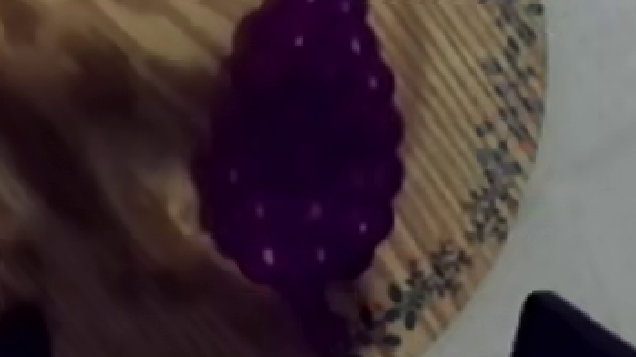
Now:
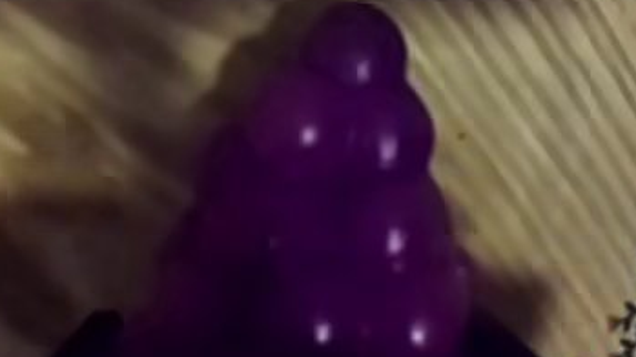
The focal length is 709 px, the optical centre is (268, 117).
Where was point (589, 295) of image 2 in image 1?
[443, 184]
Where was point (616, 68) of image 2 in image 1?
[445, 31]
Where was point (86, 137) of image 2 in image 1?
[124, 64]
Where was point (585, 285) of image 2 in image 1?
[441, 177]
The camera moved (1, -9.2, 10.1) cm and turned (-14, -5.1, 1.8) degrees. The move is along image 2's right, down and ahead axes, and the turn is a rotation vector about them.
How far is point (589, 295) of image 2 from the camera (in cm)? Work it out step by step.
In image 1: (443, 184)
Lens distortion: too large to triangulate
Depth by eye: about 17.5 cm
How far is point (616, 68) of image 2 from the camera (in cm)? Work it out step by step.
In image 1: (445, 31)
Lens distortion: too large to triangulate
Depth by eye: about 15.6 cm
